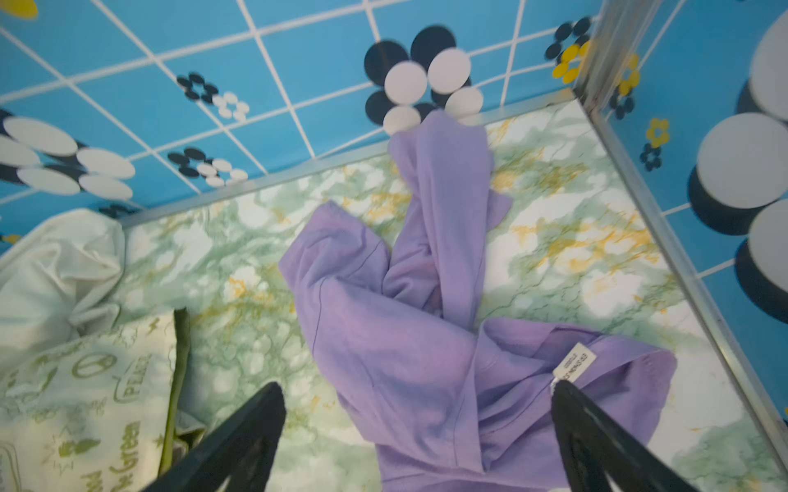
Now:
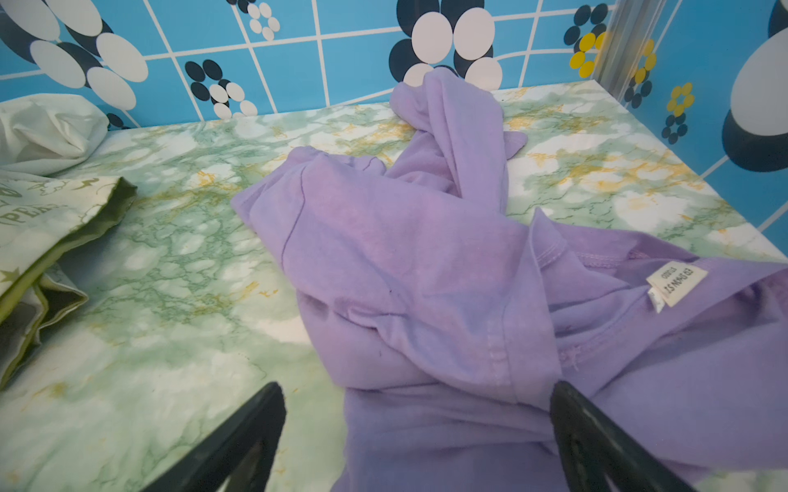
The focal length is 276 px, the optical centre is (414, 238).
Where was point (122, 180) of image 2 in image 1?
[176, 312]
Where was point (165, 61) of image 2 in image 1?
[147, 158]
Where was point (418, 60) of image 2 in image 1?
[394, 104]
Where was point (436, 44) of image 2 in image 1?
[411, 88]
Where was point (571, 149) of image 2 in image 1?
[549, 217]
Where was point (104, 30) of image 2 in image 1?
[79, 147]
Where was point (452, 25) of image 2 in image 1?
[425, 68]
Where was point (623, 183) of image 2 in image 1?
[591, 261]
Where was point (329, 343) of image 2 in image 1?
[388, 467]
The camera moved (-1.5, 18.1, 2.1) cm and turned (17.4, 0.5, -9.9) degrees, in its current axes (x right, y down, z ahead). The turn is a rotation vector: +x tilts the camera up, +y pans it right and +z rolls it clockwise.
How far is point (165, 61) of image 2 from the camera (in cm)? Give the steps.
Match in image 1: (147, 158)
Lens distortion: small, but non-square pixels can throw off triangulation
Depth by eye ≈ 38.1 cm
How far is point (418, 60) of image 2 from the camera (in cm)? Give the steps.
Match in image 1: (394, 104)
Lens distortion: small, but non-square pixels can throw off triangulation
Depth by eye ≈ 38.7 cm
